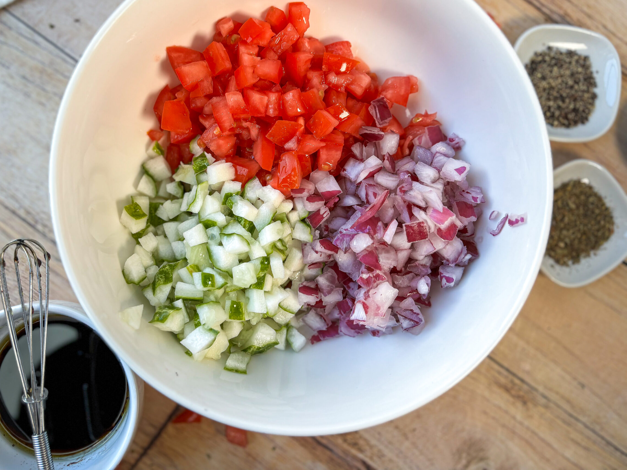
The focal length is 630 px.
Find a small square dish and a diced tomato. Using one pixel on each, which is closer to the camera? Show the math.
Small square dish: at (600, 73), depth ≈ 40.4 cm
Diced tomato: at (264, 152), depth ≈ 31.9 cm
Comparison: 31.9 < 40.4
Closer: diced tomato
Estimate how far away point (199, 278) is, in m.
0.311
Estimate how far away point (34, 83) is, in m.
0.372
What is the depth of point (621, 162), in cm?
40.4
